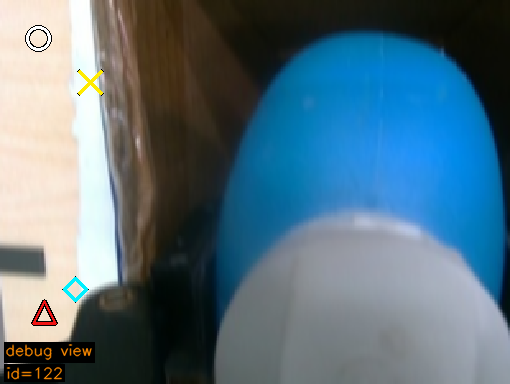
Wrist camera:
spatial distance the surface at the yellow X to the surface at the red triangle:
18 centimeters
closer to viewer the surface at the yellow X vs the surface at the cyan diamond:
The surface at the yellow X
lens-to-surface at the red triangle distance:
31 centimeters
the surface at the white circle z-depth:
28 centimeters
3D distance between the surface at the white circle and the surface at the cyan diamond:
18 centimeters
